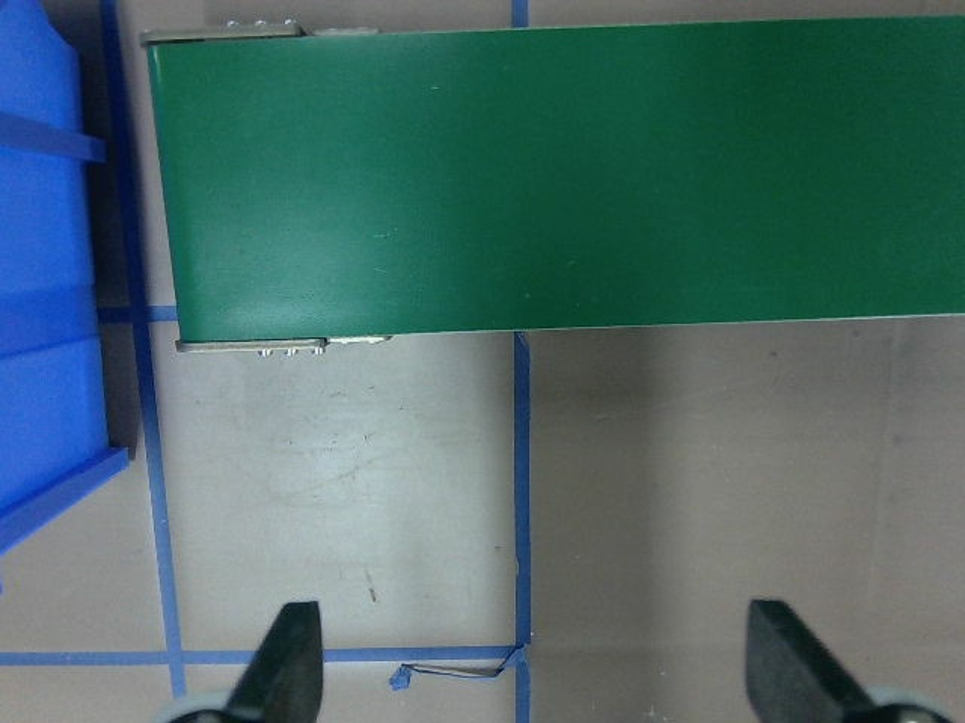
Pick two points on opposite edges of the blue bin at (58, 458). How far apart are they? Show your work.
Real size ≈ 25.8 cm
Edge pixels: (64, 42), (64, 509)
Size in pixels = 509 - 42 = 467 px
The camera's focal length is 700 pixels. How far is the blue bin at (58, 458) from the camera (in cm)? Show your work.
Depth = focal length * real size / size in pixels = 700 * 25.8 / 467 = 38.7 cm
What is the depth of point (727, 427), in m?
0.46
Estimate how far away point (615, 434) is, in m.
0.46
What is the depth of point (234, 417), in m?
0.45
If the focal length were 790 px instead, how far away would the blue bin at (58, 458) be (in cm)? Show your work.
Depth = focal length * real size / size in pixels = 790 * 25.8 / 467 = 43.6 cm
